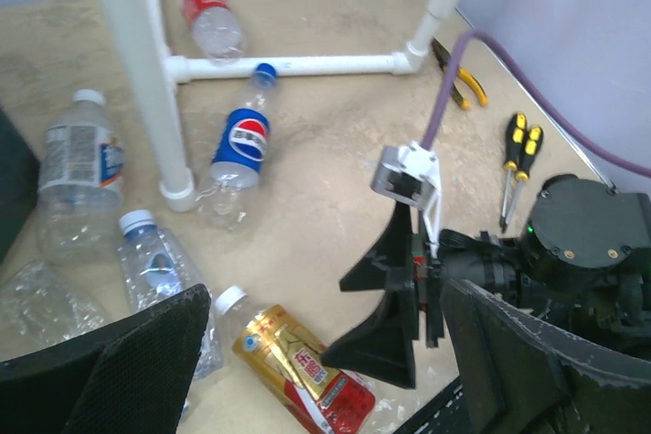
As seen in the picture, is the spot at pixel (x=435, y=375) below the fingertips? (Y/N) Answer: Y
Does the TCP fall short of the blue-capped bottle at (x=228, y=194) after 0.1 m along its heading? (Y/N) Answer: Y
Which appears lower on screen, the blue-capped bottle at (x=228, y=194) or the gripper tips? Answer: the gripper tips
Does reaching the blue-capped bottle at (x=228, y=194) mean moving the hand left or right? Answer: left
